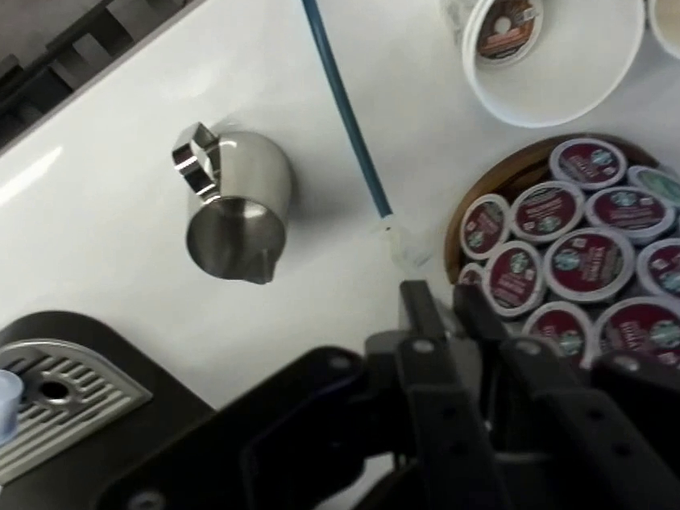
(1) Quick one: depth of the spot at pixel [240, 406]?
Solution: Around 10.6 cm
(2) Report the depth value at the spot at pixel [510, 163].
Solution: Around 45.7 cm
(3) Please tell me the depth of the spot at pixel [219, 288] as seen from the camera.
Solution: Around 51.8 cm
